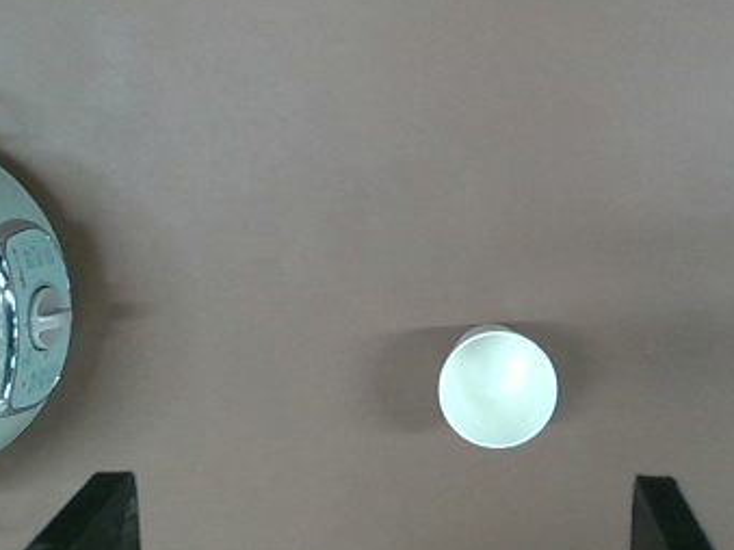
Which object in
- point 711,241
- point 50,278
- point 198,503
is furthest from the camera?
point 198,503

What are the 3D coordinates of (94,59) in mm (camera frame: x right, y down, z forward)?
(-197, -157, 615)

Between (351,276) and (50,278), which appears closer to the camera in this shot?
(50,278)

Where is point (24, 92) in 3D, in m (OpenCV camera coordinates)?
(-0.247, -0.134, 0.620)

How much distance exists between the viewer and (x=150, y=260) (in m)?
0.63

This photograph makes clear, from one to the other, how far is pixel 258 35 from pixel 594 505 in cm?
43.1

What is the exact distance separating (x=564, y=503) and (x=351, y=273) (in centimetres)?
23.7

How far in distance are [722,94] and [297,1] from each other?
32.2 cm

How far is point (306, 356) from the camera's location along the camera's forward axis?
0.64 m

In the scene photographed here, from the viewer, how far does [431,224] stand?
61.9 cm

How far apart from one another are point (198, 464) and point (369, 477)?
0.418 ft

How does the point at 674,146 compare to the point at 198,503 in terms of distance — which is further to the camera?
the point at 198,503

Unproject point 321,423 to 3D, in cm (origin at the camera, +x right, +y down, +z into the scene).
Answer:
(-3.2, 10.9, 64.1)

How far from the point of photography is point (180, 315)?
63.6cm

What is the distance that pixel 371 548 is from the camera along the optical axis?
2.135 ft

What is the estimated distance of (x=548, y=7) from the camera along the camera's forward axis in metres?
0.59

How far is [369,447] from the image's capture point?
0.64 meters

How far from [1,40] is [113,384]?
0.26m

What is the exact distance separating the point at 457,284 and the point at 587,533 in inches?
8.46

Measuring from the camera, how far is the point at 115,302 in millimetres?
637

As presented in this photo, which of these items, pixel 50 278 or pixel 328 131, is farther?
pixel 328 131

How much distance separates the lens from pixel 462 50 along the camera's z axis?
60.2 cm

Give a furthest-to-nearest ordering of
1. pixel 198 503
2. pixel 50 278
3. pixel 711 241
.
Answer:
pixel 198 503 > pixel 711 241 > pixel 50 278
